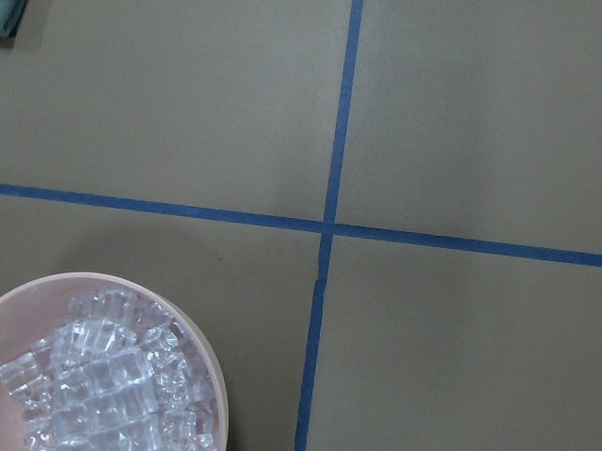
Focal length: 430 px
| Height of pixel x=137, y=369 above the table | 6.1 centimetres |
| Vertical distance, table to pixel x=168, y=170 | 0.0 centimetres |
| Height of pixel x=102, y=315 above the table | 6.2 centimetres |
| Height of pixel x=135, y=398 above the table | 5.8 centimetres |
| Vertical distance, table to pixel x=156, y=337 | 5.8 centimetres |
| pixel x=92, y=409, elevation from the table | 5.8 centimetres |
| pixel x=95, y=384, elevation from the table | 6.1 centimetres |
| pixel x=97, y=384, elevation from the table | 6.1 centimetres |
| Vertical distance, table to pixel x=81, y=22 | 0.0 centimetres |
